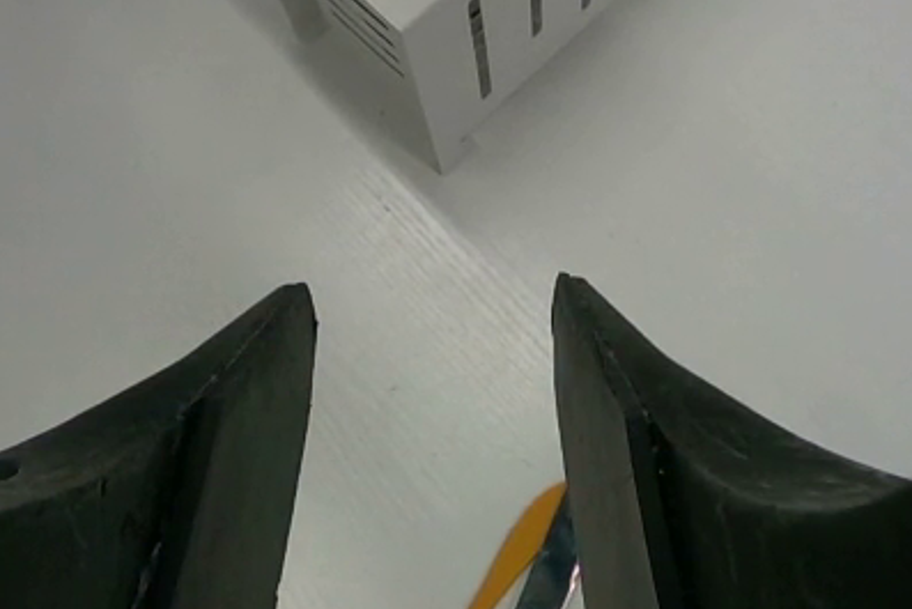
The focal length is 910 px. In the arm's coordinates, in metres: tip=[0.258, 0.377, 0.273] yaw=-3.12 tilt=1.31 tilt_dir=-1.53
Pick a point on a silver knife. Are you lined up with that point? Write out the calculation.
Silver knife: pixel (547, 587)
Spot straight below the gripper: (500, 481)
Offset right in the image ≈ 0.017 m
Offset up in the image ≈ -0.039 m
Image right, in the arm's axes = (cos(yaw), sin(yaw)) = (cos(-3.12), sin(-3.12)) = (-1.000, -0.022)
Image up, in the arm's axes = (-sin(yaw), cos(yaw)) = (0.022, -1.000)
Move = offset right × image right + offset up × image up = 0.017 × (-1.000, -0.022) + (-0.039) × (0.022, -1.000) = (-0.018, 0.039) m
Target = tip + move = (0.258, 0.377) + (-0.018, 0.039) = (0.240, 0.416) m
Length of the move = √((-0.018)² + 0.039²) = 0.043 m
Lined up (within 0.02 m)? 0.043 ≥ 0.02, so no
